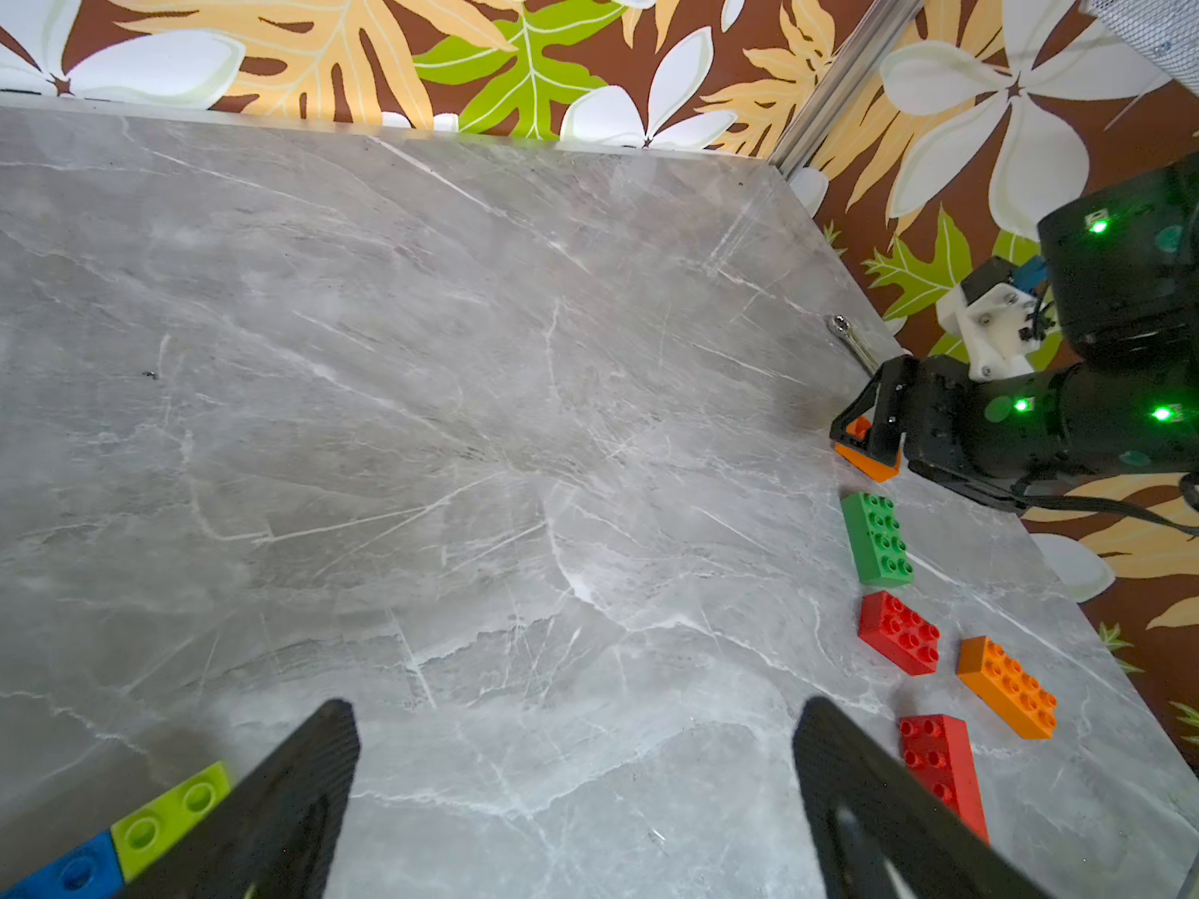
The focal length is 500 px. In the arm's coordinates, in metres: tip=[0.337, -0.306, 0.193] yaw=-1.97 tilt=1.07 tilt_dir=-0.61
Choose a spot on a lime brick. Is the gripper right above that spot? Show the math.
Lime brick: pixel (174, 805)
Where the gripper would land: (440, 763)
Offset right in the image ≈ -0.093 m
Offset up in the image ≈ -0.013 m
Image right, in the arm's axes = (cos(yaw), sin(yaw)) = (cos(-1.97), sin(-1.97)) = (-0.389, -0.921)
Image up, in the arm's axes = (-sin(yaw), cos(yaw)) = (0.921, -0.389)
Move = offset right × image right + offset up × image up = -0.093 × (-0.389, -0.921) + (-0.013) × (0.921, -0.389) = (0.024, 0.091) m
Goal = tip + move = (0.337, -0.306) + (0.024, 0.091) = (0.361, -0.215) m
Distance to move = √(0.024² + 0.091²) = 0.094 m
Lined up (within 0.02 m)? 0.094 ≥ 0.02, so no
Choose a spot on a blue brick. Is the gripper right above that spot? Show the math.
Blue brick: pixel (70, 869)
Where the gripper would land: (440, 763)
Offset right in the image ≈ -0.115 m
Offset up in the image ≈ -0.028 m
Image right, in the arm's axes = (cos(yaw), sin(yaw)) = (cos(-1.97), sin(-1.97)) = (-0.389, -0.921)
Image up, in the arm's axes = (-sin(yaw), cos(yaw)) = (0.921, -0.389)
Move = offset right × image right + offset up × image up = -0.115 × (-0.389, -0.921) + (-0.028) × (0.921, -0.389) = (0.019, 0.117) m
Goal = tip + move = (0.337, -0.306) + (0.019, 0.117) = (0.356, -0.189) m
Distance to move = √(0.019² + 0.117²) = 0.119 m
Lined up (within 0.02 m)? 0.119 ≥ 0.02, so no
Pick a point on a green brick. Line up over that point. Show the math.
Green brick: pixel (876, 537)
Where the gripper would land: (440, 763)
Offset right in the image ≈ 0.302 m
Offset up in the image ≈ 0.139 m
Image right, in the arm's axes = (cos(yaw), sin(yaw)) = (cos(-1.97), sin(-1.97)) = (-0.389, -0.921)
Image up, in the arm's axes = (-sin(yaw), cos(yaw)) = (0.921, -0.389)
Move = offset right × image right + offset up × image up = 0.302 × (-0.389, -0.921) + 0.139 × (0.921, -0.389) = (0.011, -0.332) m
Goal = tip + move = (0.337, -0.306) + (0.011, -0.332) = (0.348, -0.638) m
Distance to move = √(0.011² + (-0.332)²) = 0.332 m
Already lined up (within 0.02 m)? 0.332 ≥ 0.02, so no
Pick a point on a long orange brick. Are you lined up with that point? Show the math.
Long orange brick: pixel (1007, 685)
Where the gripper would land: (440, 763)
Offset right in the image ≈ 0.388 m
Offset up in the image ≈ 0.048 m
Image right, in the arm's axes = (cos(yaw), sin(yaw)) = (cos(-1.97), sin(-1.97)) = (-0.389, -0.921)
Image up, in the arm's axes = (-sin(yaw), cos(yaw)) = (0.921, -0.389)
Move = offset right × image right + offset up × image up = 0.388 × (-0.389, -0.921) + 0.048 × (0.921, -0.389) = (-0.107, -0.376) m
Goal = tip + move = (0.337, -0.306) + (-0.107, -0.376) = (0.230, -0.682) m
Distance to move = √((-0.107)² + (-0.376)²) = 0.391 m
Lined up (within 0.02 m)? 0.391 ≥ 0.02, so no
